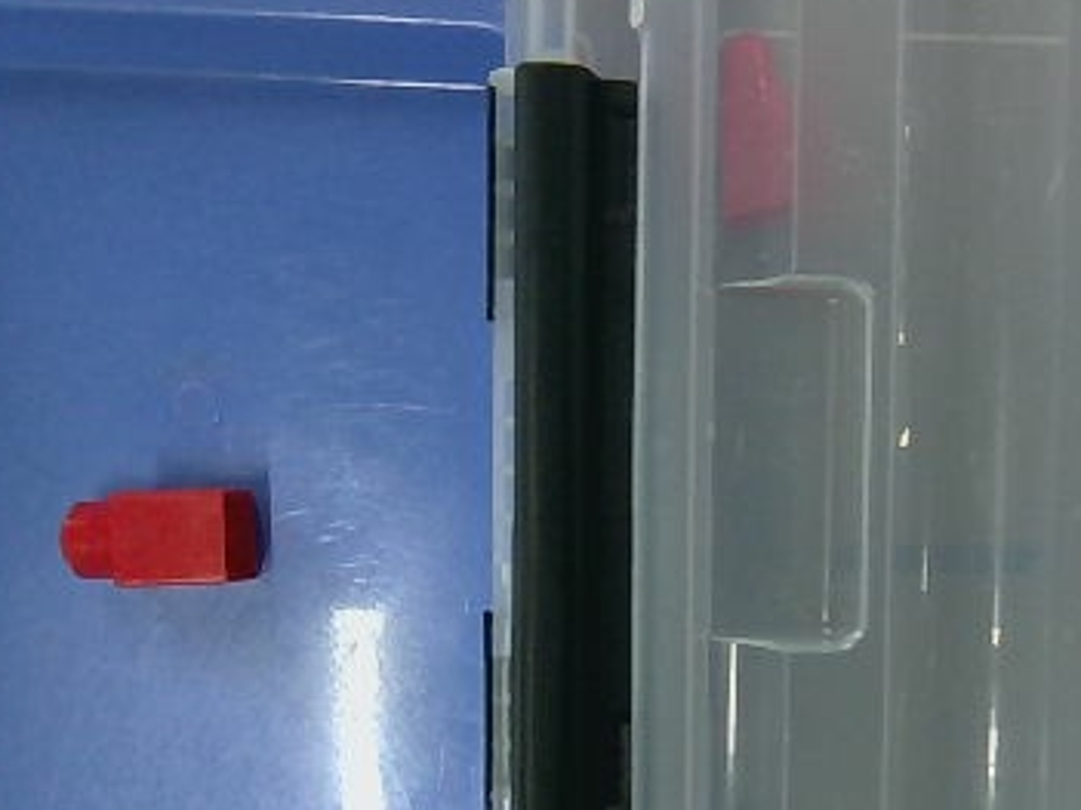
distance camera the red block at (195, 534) 46.3 cm
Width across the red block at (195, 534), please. 3.0 cm
